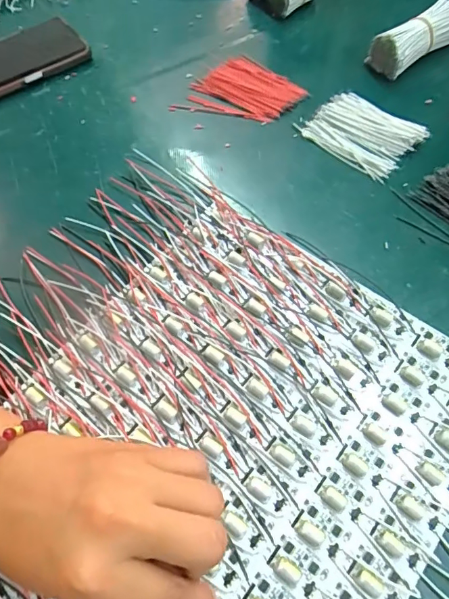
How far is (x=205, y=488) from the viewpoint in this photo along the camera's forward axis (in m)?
0.212

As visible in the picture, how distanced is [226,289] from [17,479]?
0.172 m

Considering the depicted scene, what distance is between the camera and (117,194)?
36.5 centimetres

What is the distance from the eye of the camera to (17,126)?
413 millimetres

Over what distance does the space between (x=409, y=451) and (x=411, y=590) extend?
2.72 inches

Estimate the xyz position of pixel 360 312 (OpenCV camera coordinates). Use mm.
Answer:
(92, 9, 307)

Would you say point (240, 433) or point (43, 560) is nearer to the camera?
point (43, 560)

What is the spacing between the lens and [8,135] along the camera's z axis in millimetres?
408

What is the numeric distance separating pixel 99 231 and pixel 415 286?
234mm

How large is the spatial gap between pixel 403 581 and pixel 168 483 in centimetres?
13.6

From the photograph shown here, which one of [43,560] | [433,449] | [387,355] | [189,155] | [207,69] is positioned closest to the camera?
[43,560]

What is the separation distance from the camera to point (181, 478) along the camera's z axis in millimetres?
213

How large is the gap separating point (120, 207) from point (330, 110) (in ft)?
0.654

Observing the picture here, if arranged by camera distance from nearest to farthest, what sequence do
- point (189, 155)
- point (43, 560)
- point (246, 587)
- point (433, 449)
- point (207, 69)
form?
1. point (43, 560)
2. point (246, 587)
3. point (433, 449)
4. point (189, 155)
5. point (207, 69)

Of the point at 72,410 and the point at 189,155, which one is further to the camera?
the point at 189,155

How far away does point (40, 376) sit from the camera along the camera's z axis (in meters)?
0.287

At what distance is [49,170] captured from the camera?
1.260 ft

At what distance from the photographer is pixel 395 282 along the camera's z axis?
1.047ft

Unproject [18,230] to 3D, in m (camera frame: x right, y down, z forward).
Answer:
(-0.161, -0.054, 0.354)

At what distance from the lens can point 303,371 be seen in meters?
0.290

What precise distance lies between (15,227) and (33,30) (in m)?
0.244

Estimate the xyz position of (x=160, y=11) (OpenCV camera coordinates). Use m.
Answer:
(-0.068, -0.307, 0.484)

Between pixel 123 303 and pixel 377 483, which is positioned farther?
pixel 123 303
